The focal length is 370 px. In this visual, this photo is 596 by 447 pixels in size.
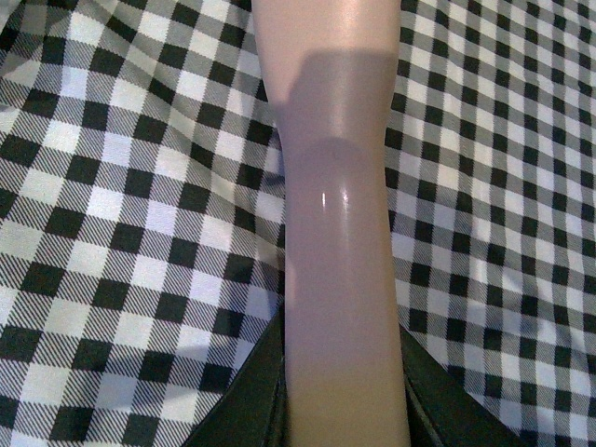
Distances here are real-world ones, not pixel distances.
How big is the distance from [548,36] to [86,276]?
28.8cm

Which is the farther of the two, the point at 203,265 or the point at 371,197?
the point at 203,265

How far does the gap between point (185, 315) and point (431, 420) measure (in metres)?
0.09

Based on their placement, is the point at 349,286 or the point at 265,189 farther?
the point at 265,189

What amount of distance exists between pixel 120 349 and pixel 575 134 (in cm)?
26.3

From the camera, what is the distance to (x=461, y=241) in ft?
0.58

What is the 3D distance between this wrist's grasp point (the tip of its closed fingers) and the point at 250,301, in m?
0.05

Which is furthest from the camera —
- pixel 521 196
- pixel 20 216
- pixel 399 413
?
pixel 521 196

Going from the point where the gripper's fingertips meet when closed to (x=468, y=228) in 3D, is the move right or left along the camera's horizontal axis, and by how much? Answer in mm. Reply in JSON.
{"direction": "right", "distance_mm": 76}

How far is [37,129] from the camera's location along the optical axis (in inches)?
5.12

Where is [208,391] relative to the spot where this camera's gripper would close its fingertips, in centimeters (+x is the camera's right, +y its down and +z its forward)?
(-3.9, 3.5, 2.9)

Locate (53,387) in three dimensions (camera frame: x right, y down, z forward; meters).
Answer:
(-0.075, 0.049, 0.113)

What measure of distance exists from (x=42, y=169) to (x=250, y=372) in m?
0.11

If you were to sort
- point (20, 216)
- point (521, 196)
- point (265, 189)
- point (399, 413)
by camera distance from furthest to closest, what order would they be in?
point (521, 196)
point (265, 189)
point (20, 216)
point (399, 413)

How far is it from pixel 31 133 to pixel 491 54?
9.10 inches

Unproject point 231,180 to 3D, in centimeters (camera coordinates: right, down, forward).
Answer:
(-2.7, -1.9, 14.9)

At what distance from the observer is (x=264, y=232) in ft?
0.49

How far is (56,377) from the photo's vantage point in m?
0.11

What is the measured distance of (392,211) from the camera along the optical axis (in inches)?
6.66

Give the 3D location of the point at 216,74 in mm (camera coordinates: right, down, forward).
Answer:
(-35, -66, 158)

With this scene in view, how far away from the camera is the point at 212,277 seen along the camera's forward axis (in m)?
0.14

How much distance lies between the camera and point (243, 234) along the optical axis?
0.14 metres

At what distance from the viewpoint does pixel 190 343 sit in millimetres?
131

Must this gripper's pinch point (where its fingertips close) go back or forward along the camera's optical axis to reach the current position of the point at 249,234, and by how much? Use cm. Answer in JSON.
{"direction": "forward", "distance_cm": 4.3}

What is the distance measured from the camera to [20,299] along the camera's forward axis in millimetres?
115

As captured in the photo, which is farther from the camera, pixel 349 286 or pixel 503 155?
pixel 503 155

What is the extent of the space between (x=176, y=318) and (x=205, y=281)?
0.052ft
